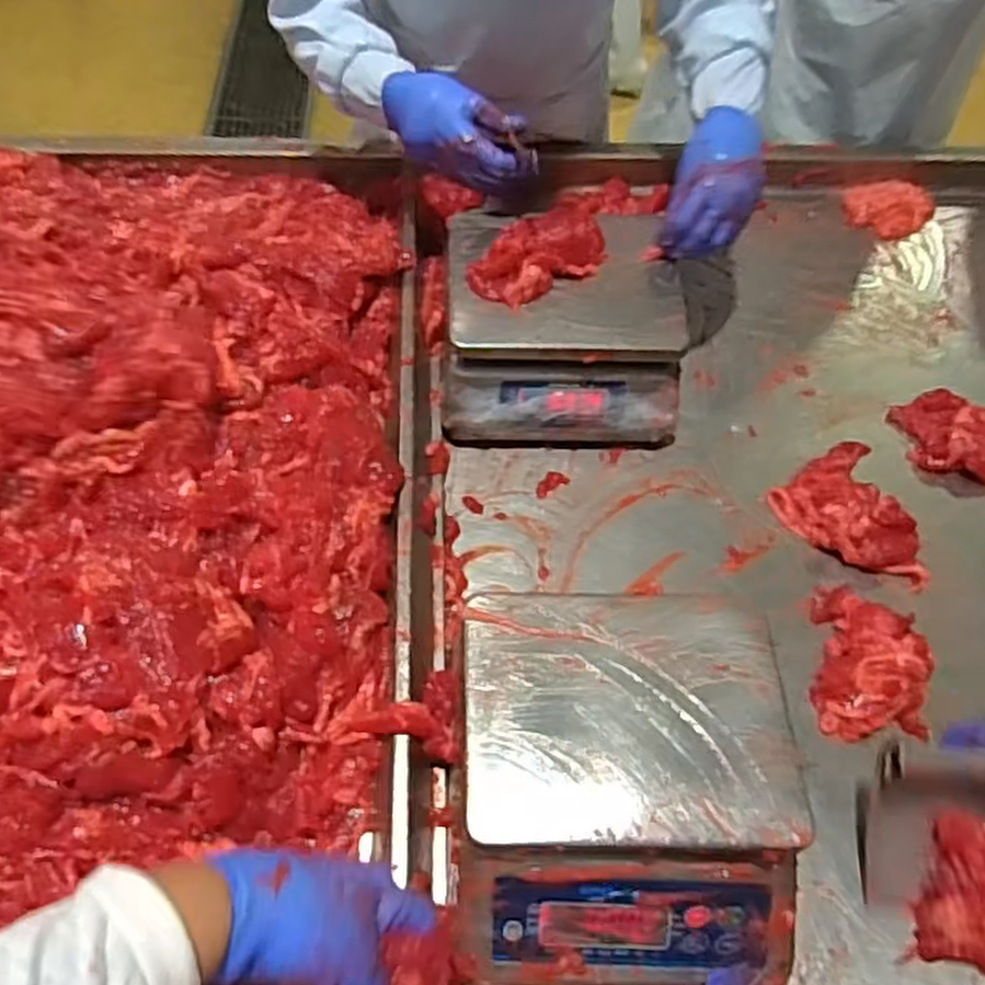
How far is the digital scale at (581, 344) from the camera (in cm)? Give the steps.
Endpoints: (446, 333), (691, 333)
True size ≈ 25.0 cm
Size in pixels = 691 − 446 = 245 px
Focal length ≈ 830 px
Depth = focal length × true size / size in pixels = 830 × 25.0 / 245 = 84.7 cm
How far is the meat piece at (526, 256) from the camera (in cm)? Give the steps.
Endpoints: (467, 286), (600, 227)
True size ≈ 14.0 cm
Size in pixels = √((600 − 467)² + (286 − 227)²) = 145 px
Depth = focal length × true size / size in pixels = 830 × 14.0 / 145 = 80.1 cm
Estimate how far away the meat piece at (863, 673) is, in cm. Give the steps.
Endpoints: (845, 585), (845, 743)
True size ≈ 13.6 cm
Size in pixels = 743 − 585 = 158 px
Depth = focal length × true size / size in pixels = 830 × 13.6 / 158 = 71.4 cm
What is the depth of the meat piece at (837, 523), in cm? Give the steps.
Endpoints: (828, 450), (918, 587)
True size ≈ 15.5 cm
Size in pixels = √((918 − 828)² + (587 − 450)²) = 164 px
Depth = focal length × true size / size in pixels = 830 × 15.5 / 164 = 78.4 cm
